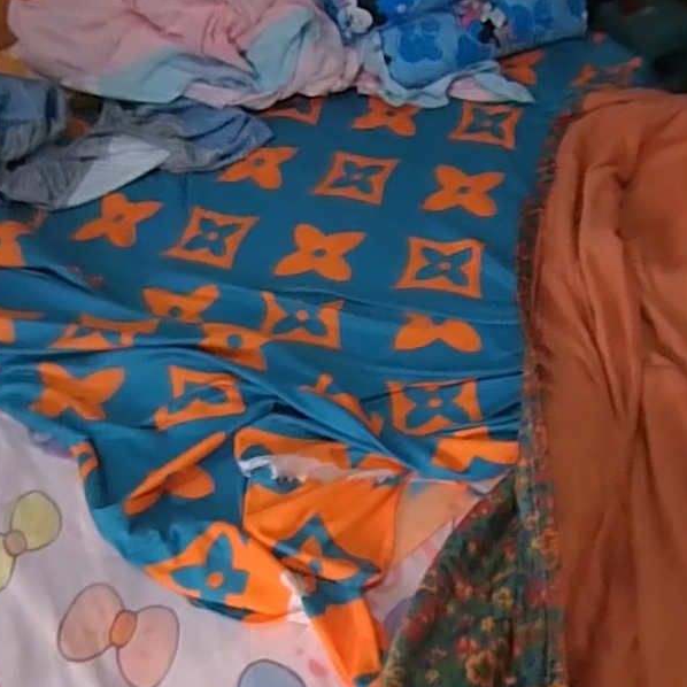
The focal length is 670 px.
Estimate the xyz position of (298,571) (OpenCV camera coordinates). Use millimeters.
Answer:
(-57, 295, 855)

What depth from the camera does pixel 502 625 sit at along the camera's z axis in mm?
609

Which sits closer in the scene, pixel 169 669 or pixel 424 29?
pixel 169 669

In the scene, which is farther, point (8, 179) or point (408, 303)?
point (8, 179)

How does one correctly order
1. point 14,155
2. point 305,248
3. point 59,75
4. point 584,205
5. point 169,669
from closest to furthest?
point 169,669 → point 584,205 → point 305,248 → point 14,155 → point 59,75

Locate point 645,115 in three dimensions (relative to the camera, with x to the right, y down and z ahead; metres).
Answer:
(0.564, -0.423, 1.224)

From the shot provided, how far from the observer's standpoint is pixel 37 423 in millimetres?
1096

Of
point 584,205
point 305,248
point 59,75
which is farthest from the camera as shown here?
point 59,75

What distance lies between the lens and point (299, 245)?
4.263 ft

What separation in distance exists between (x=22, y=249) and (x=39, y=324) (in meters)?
0.197

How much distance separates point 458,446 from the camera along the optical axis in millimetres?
937

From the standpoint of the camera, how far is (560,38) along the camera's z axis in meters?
1.579

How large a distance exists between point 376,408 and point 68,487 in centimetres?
47.7

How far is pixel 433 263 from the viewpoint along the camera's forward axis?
121.8 centimetres

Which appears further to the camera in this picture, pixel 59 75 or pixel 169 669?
pixel 59 75

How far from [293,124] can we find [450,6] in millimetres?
431

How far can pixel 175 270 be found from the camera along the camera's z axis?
1.291 m

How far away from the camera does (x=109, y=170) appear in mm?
1510

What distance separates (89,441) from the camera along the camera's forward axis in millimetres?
1044

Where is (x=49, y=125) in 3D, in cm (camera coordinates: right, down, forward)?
(-61.1, -45.4, 150.3)

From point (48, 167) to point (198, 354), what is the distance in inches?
26.90

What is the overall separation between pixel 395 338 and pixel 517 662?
0.639 metres

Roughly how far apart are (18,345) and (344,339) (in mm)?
553
